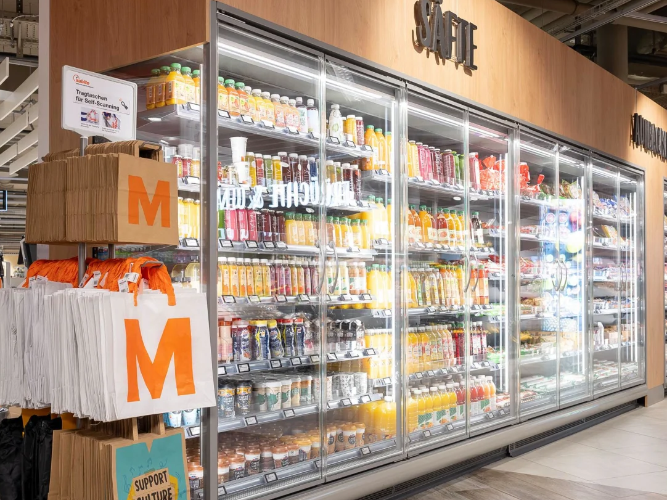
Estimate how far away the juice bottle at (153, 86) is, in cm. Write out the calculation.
Endpoints: (154, 68), (154, 108)
Physical span ≈ 18.6 cm
Span in the image = 108 − 68 = 40 px
Focal length ≈ 750 px
Depth = focal length × physical span ÷ span in the image = 750 × 18.6 ÷ 40 = 348.8 cm
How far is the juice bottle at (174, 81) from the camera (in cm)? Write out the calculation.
Endpoints: (171, 64), (175, 104)
Physical span ≈ 18.2 cm
Span in the image = √((175 − 171)² + (104 − 64)²) = 40 px
Depth = focal length × physical span ÷ span in the image = 750 × 18.2 ÷ 40 = 341.2 cm
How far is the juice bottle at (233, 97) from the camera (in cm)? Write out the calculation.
Endpoints: (233, 79), (234, 116)
Physical span ≈ 17.6 cm
Span in the image = √((234 − 233)² + (116 − 79)²) = 37 px
Depth = focal length × physical span ÷ span in the image = 750 × 17.6 ÷ 37 = 356.8 cm
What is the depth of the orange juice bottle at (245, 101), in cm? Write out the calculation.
Endpoints: (242, 83), (244, 116)
Physical span ≈ 16.1 cm
Span in the image = √((244 − 242)² + (116 − 83)²) = 33 px
Depth = focal length × physical span ÷ span in the image = 750 × 16.1 ÷ 33 = 365.9 cm
